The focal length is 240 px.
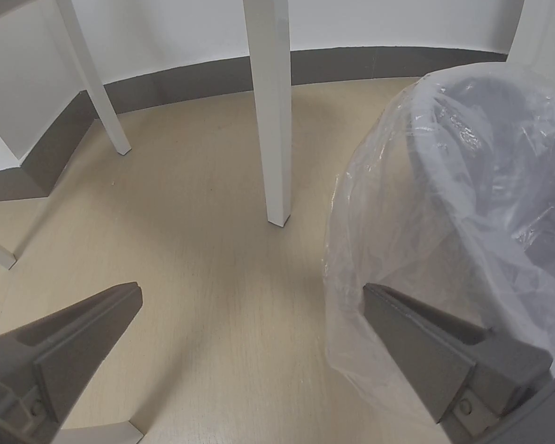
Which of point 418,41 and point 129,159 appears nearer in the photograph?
point 129,159

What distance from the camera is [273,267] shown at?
1.051ft

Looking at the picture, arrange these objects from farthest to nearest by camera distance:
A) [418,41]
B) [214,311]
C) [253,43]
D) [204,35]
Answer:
[418,41] → [204,35] → [214,311] → [253,43]

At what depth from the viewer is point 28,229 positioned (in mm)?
337

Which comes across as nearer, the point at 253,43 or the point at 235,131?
the point at 253,43

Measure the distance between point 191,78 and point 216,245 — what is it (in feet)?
1.411

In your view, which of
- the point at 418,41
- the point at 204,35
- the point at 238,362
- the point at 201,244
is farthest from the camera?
the point at 418,41

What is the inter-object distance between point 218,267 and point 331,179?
225mm

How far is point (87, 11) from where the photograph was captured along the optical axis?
298 mm

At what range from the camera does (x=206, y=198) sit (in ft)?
1.251

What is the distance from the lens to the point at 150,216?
363 mm

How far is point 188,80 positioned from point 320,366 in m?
0.619

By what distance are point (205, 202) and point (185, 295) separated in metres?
0.149

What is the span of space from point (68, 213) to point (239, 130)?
38.2 centimetres

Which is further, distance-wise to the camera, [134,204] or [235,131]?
[235,131]

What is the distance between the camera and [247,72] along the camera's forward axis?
51.4 centimetres

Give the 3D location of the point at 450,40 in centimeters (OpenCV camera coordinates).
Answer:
(52.5, -48.2, 49.4)

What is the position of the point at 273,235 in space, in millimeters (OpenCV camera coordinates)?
(-6, 19, 345)

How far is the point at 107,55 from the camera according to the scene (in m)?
0.400

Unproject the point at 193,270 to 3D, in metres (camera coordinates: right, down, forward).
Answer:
(-0.111, 0.068, 0.318)

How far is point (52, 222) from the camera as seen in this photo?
1.151 ft

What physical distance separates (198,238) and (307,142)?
0.267 m

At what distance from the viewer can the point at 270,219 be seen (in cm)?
34.5
